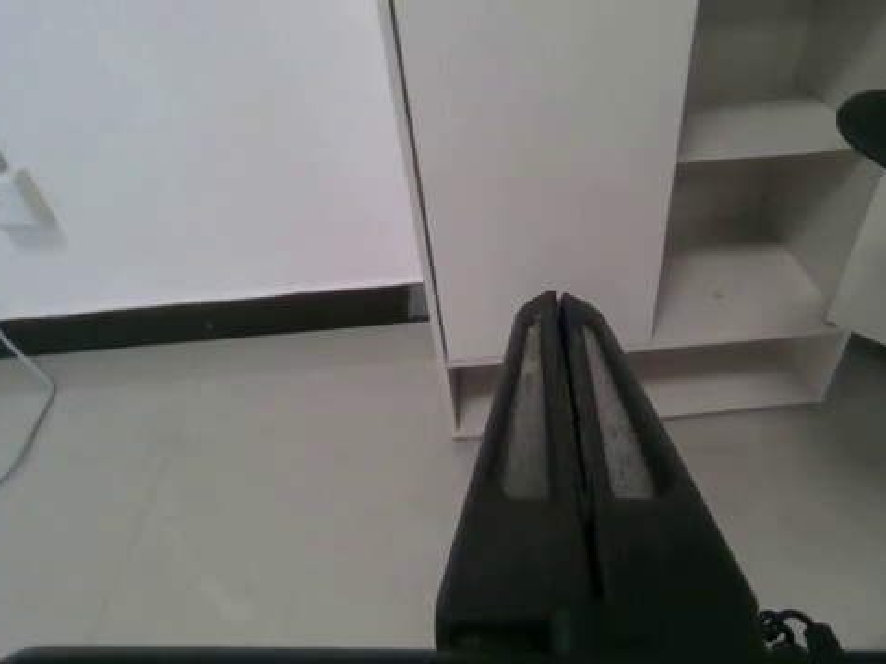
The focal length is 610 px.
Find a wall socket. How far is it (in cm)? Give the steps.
Position in the image: (4, 200)
Endpoints: (0, 174), (9, 227)
Size in the image = sqrt((9 - 0)^2 + (227 - 174)^2) = 54 px
Physical size ≈ 6.1 cm
Distance = focal length * physical size / size in the image = 610 * 6.1 / 54 = 68.9 cm
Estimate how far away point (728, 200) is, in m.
0.751
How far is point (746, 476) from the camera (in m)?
0.647
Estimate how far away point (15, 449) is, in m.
0.711
